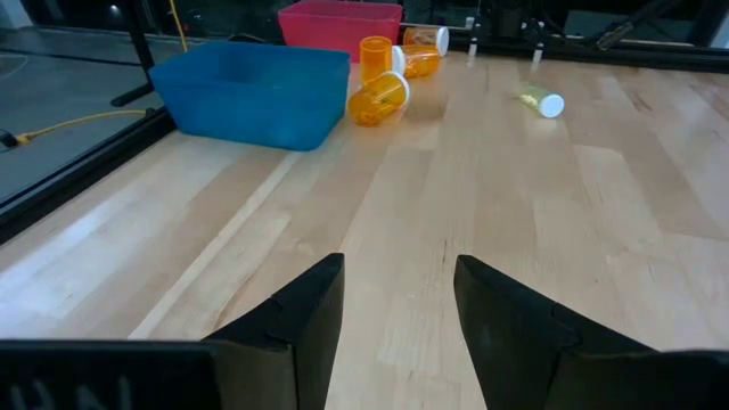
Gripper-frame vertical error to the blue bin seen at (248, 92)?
4.0 cm up
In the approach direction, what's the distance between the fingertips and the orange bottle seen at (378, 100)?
Around 33.7 cm
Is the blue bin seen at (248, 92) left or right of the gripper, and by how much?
12.3 cm left
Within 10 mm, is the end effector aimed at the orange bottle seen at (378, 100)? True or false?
False
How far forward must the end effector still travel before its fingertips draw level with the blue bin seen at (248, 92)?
Around 26.5 cm
